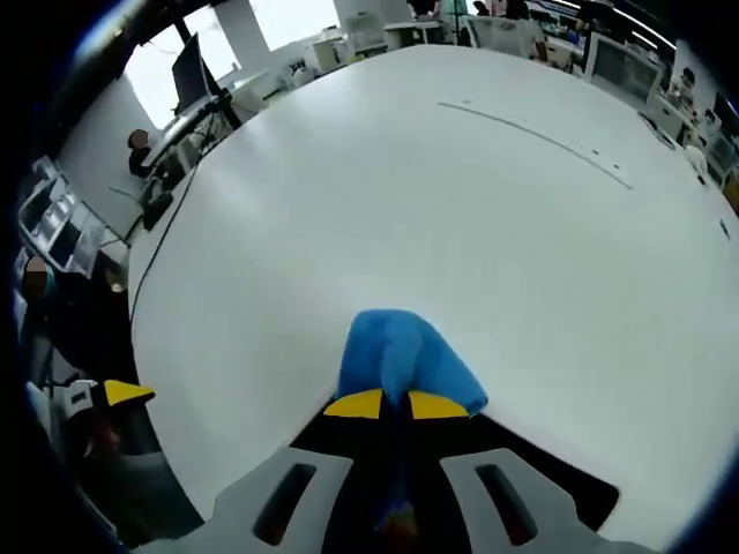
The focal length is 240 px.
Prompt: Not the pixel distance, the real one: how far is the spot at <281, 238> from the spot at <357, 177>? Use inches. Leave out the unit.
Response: 3.8

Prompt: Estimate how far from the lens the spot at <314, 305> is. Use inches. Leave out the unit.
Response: 6.8

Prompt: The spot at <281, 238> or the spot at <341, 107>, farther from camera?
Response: spot at <341, 107>

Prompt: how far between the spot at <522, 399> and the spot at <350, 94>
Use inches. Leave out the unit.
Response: 20.7

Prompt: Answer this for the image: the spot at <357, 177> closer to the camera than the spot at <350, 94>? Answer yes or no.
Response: yes

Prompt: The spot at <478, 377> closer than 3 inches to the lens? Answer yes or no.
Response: no

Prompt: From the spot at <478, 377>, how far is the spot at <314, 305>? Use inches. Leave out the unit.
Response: 4.8

